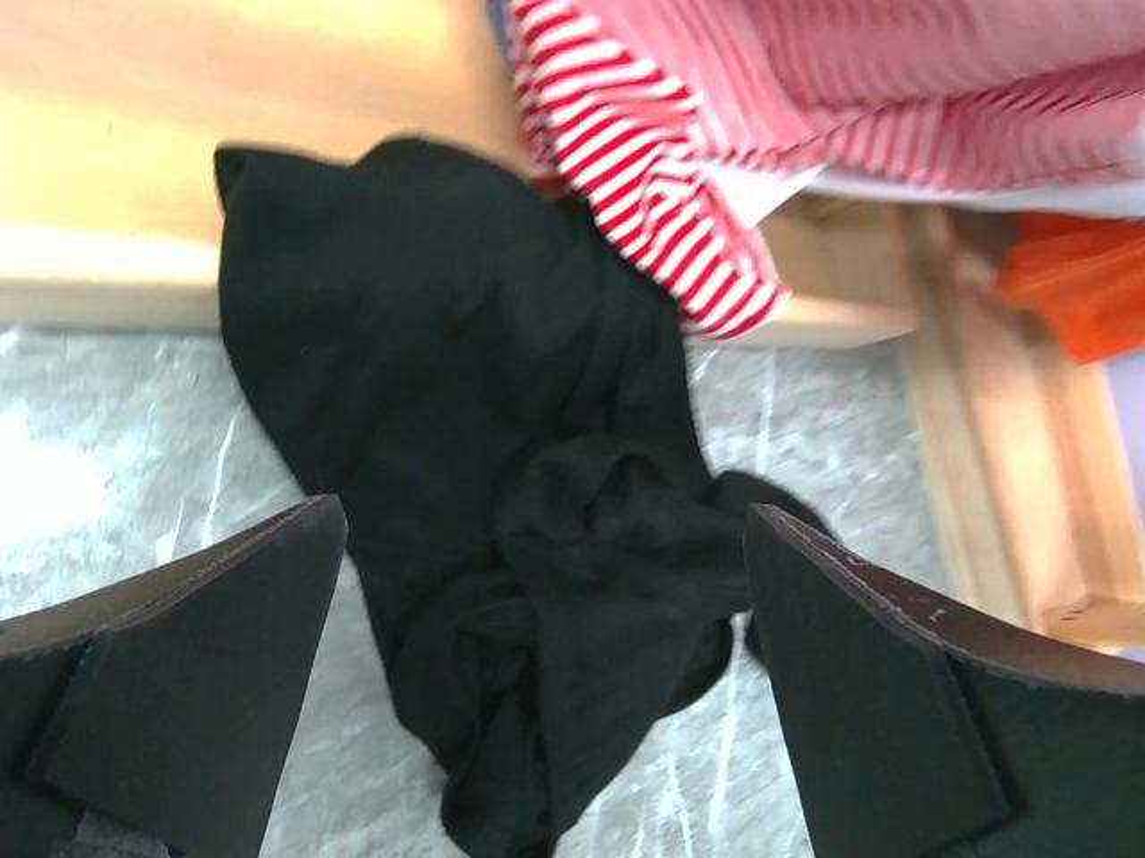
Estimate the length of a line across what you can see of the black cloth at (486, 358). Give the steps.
True size: about 28.4 cm
Edge pixels: (386, 142), (654, 721)
Size in pixels = sqrt((654 - 386)^2 + (721 - 142)^2) = 638 px
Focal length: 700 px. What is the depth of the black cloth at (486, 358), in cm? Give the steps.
Distance from the camera = focal length * true size / size in pixels = 700 * 28.4 / 638 = 31.2 cm
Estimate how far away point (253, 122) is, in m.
0.295
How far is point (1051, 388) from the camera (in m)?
0.652
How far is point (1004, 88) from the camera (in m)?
0.271
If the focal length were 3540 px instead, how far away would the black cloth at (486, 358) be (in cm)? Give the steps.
Distance from the camera = focal length * true size / size in pixels = 3540 * 28.4 / 638 = 157.6 cm
